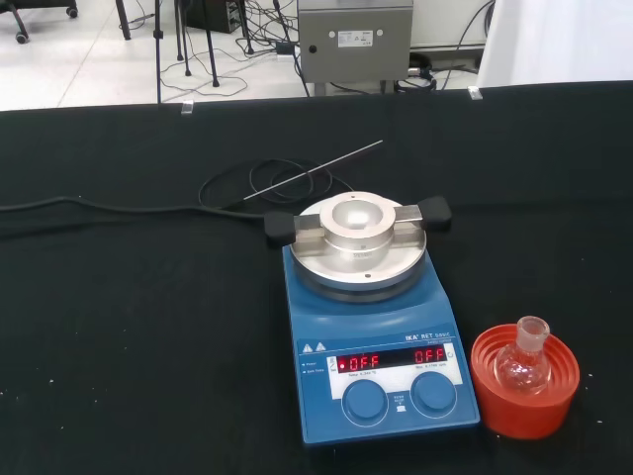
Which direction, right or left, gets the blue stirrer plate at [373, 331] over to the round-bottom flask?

right

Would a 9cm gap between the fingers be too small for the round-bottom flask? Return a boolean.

false

